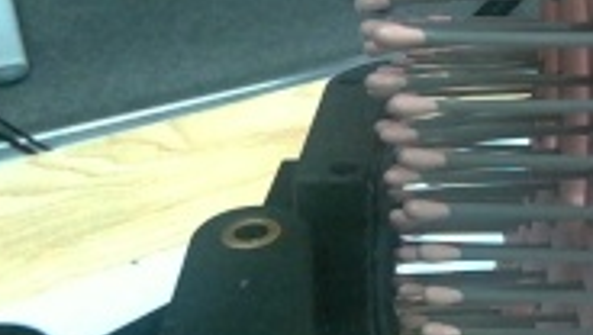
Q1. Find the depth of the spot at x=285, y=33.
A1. Roughly 145.2 cm

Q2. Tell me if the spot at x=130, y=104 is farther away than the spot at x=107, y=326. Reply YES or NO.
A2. YES

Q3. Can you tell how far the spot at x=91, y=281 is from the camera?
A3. Roughly 29.8 cm

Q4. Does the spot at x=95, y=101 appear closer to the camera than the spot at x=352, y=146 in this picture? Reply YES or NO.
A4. NO

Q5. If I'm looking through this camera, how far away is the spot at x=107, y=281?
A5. Roughly 29.7 cm

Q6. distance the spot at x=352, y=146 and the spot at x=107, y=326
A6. Roughly 21.8 cm

